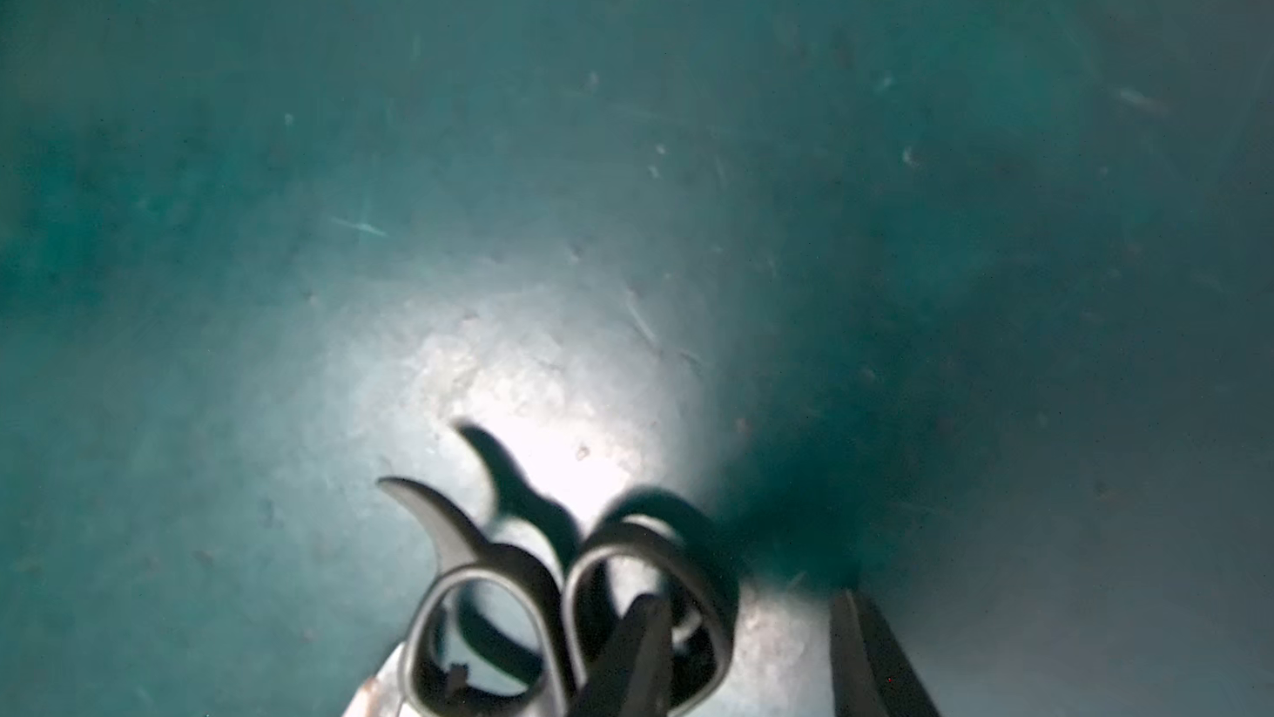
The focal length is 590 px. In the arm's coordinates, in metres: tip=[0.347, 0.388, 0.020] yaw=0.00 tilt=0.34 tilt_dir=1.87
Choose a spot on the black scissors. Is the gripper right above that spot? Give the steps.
Black scissors: pixel (574, 612)
Where the gripper would land: (750, 620)
Offset right in the picture ≈ -0.030 m
Offset up in the picture ≈ 0.002 m
Picture right, in the arm's axes = (cos(yaw), sin(yaw)) = (cos(0.00), sin(0.00)) = (1.000, 0.000)
Picture up, in the arm's axes = (-sin(yaw), cos(yaw)) = (0.000, 1.000)
Move = offset right × picture right + offset up × picture up = -0.030 × (1.000, 0.000) + 0.002 × (0.000, 1.000) = (-0.030, 0.002) m
New position = tip + move = (0.347, 0.388) + (-0.030, 0.002) = (0.317, 0.390) m
Length of the move = √((-0.030)² + 0.002²) = 0.030 m
Lined up (within 0.02 m)? 0.030 ≥ 0.02, so no
